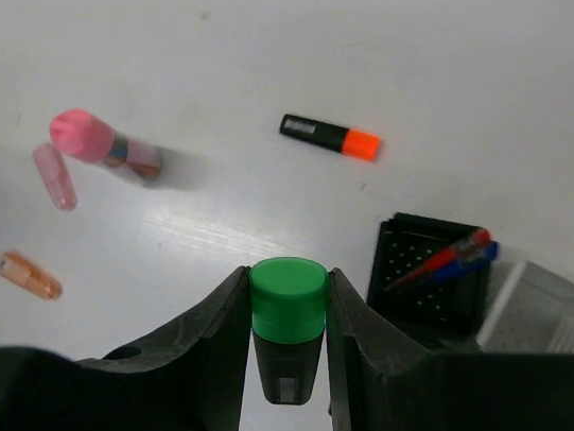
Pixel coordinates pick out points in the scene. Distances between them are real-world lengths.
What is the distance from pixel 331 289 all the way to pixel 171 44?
46.6 centimetres

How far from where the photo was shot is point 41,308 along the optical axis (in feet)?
1.606

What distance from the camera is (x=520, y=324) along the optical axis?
37.9 centimetres

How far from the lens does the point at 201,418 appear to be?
7.2 centimetres

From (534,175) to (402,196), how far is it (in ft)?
0.423

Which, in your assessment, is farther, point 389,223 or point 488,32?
point 488,32

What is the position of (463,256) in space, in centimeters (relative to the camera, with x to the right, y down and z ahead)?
(13.3, 3.1, 30.7)

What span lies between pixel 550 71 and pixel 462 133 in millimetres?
107

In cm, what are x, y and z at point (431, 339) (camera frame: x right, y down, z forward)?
(10.6, 9.1, 30.0)

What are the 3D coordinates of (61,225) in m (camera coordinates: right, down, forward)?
(-0.266, 0.012, 0.499)

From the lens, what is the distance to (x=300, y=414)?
1.356ft

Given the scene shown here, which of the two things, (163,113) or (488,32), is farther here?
(163,113)

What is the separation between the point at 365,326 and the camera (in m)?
0.090

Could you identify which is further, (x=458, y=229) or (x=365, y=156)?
(x=365, y=156)

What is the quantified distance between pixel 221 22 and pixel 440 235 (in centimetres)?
35.3

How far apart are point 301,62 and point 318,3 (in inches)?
2.79

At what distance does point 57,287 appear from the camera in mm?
485

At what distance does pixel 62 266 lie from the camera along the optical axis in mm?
491

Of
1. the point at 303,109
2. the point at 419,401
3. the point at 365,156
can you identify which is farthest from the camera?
the point at 303,109

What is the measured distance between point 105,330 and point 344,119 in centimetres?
35.2

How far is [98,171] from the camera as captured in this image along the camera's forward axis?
49.8 cm

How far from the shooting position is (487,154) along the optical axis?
1.342 feet

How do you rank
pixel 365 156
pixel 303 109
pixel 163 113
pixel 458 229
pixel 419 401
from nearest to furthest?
pixel 419 401, pixel 458 229, pixel 365 156, pixel 303 109, pixel 163 113
